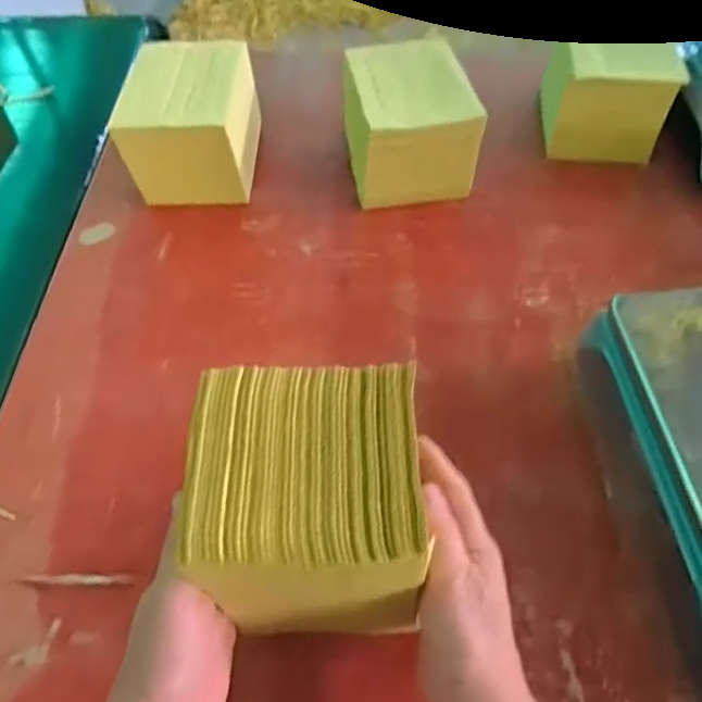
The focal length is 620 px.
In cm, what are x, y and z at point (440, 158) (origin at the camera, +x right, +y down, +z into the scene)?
(9.2, -19.8, 63.1)

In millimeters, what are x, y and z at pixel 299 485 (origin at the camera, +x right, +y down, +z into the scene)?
(-28, 72, 330)

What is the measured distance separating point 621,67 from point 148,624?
68.2cm

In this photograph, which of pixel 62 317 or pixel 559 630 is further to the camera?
pixel 62 317

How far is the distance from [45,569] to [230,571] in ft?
0.784

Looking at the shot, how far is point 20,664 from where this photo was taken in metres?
0.429

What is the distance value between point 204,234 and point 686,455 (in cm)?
51.2

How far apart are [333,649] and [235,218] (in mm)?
465

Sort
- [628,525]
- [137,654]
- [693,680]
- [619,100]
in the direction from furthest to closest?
[619,100], [628,525], [693,680], [137,654]

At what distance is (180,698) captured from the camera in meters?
0.324

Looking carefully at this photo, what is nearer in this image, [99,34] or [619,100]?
[619,100]

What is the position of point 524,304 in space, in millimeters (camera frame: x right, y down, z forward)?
(170, -45, 604)

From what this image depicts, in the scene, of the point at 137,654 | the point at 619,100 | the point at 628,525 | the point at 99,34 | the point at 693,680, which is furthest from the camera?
the point at 99,34

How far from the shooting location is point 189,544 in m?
0.313

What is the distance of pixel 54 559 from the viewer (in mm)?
471

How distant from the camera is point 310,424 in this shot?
352mm

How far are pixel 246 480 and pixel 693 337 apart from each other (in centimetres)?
33.4

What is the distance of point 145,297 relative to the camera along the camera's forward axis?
2.063ft

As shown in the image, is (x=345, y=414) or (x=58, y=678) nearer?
(x=345, y=414)

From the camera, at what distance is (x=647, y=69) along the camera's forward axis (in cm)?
65.3

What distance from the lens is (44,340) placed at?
60.1 centimetres

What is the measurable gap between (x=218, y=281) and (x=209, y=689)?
0.395 metres

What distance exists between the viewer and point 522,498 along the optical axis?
481 millimetres
